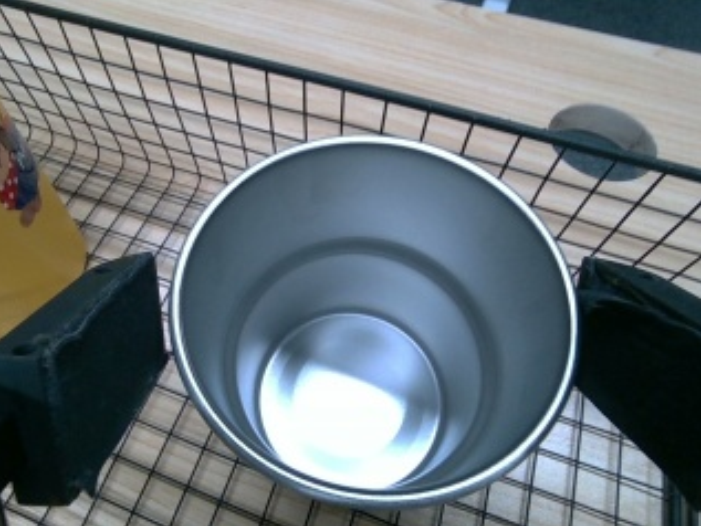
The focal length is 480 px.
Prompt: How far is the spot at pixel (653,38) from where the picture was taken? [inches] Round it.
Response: From the lens, the spot at pixel (653,38) is about 51 inches away.

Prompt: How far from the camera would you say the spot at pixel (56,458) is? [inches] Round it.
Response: The scene depth at the spot at pixel (56,458) is 2 inches.

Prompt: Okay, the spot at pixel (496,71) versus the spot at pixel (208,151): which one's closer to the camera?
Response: Of the spot at pixel (496,71) and the spot at pixel (208,151), the lower depth value goes to the spot at pixel (208,151).

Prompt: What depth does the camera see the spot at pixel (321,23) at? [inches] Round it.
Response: The spot at pixel (321,23) has a depth from the camera of 11 inches.

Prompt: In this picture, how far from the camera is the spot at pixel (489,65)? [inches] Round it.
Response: The camera sees the spot at pixel (489,65) at a depth of 10 inches.

